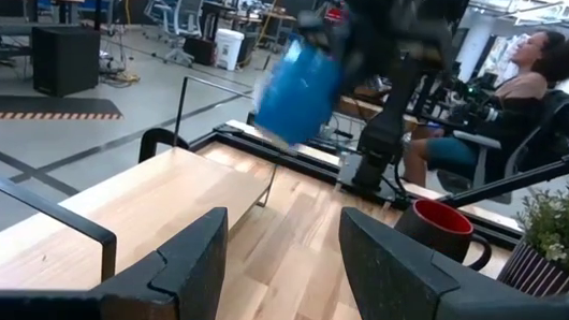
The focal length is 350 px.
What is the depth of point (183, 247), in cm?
7.6
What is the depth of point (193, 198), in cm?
51.0
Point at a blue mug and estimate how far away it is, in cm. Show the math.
Pixel: (301, 89)
Opposite edges: (274, 142), (324, 53)
Apparent size = √((324 - 274)² + (142 - 53)²) = 102 px
Physical size ≈ 11.2 cm
Depth = focal length · physical size / apparent size = 350 · 11.2 / 102 = 38.4 cm
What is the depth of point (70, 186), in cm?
202.1
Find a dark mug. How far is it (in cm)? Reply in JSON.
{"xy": [446, 238], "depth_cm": 46.5}
